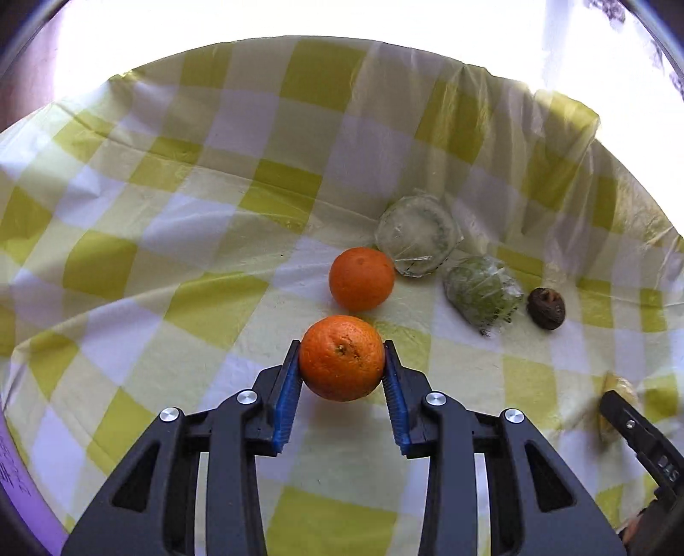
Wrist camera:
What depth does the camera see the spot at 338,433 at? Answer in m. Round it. Depth: 0.12 metres.
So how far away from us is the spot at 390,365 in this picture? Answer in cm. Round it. It's about 10 centimetres away.
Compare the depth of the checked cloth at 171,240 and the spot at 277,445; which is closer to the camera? The spot at 277,445 is nearer.
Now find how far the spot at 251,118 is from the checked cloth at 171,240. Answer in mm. Somewhere around 117 millimetres.
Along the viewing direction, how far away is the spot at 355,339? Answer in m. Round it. Estimated at 0.10 metres.
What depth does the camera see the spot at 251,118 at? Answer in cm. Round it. I'd say 18 centimetres.
